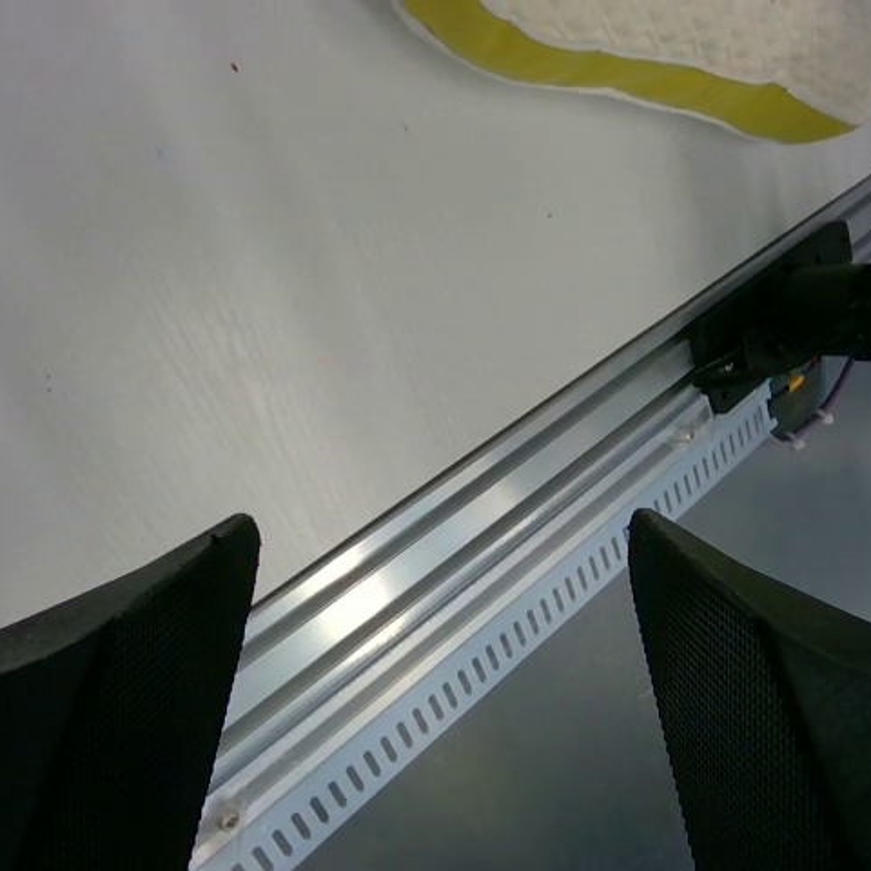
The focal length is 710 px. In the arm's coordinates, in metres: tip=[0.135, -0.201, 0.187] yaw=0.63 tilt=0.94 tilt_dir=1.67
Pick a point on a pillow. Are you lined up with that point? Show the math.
Pillow: at (786, 71)
Going straight down, the gripper lands at: (197, 445)
Offset right in the picture ~ 0.271 m
Offset up in the picture ~ 0.176 m
Picture right, in the arm's axes = (cos(yaw), sin(yaw)) = (cos(0.63), sin(0.63)) = (0.808, 0.589)
Picture up, in the arm's axes = (-sin(yaw), cos(yaw)) = (-0.589, 0.808)
Move = offset right * picture right + offset up * picture up = 0.271 * (0.808, 0.589) + 0.176 * (-0.589, 0.808) = (0.115, 0.302) m
Target = tip + move = (0.135, -0.201) + (0.115, 0.302) = (0.250, 0.101) m
Length of the move = sqrt(0.115**2 + 0.302**2) = 0.323 m
Lined up (within 0.02 m)? 0.323 >= 0.02, so no
